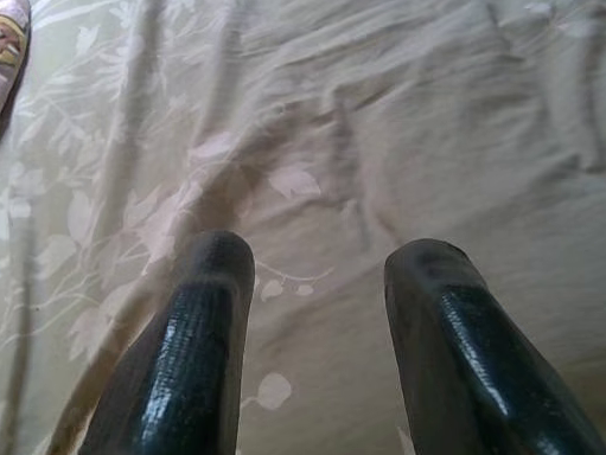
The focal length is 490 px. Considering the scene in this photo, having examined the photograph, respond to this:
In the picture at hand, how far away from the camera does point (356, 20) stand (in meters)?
0.401

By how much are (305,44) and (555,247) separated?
0.823 feet

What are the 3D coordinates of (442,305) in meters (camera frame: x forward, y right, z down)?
(0.072, 0.021, 0.012)

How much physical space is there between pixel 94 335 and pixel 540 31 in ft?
1.240

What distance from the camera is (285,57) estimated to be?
1.301ft

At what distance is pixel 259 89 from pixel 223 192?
101mm

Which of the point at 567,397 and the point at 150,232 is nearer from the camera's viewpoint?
the point at 567,397

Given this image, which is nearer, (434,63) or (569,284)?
(569,284)

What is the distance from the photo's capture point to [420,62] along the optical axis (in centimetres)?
36.1

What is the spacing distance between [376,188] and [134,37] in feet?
0.973

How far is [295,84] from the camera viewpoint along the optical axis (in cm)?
37.8

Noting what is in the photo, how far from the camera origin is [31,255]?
1.151 ft

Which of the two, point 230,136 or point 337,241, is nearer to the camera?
point 337,241

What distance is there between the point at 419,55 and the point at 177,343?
1.155 ft

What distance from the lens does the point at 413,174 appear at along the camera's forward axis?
318mm

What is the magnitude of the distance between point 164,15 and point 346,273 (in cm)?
33.3

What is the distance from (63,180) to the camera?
1.252 ft

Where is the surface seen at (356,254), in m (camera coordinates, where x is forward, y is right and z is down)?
(0.301, 0.033, 0.017)

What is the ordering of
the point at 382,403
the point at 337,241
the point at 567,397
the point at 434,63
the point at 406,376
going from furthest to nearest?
the point at 434,63 → the point at 337,241 → the point at 382,403 → the point at 406,376 → the point at 567,397

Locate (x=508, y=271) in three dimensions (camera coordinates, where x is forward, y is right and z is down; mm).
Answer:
(276, 117, 26)

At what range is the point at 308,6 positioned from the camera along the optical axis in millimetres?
426

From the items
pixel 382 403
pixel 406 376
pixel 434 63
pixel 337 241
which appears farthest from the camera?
pixel 434 63

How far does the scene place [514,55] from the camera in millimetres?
346
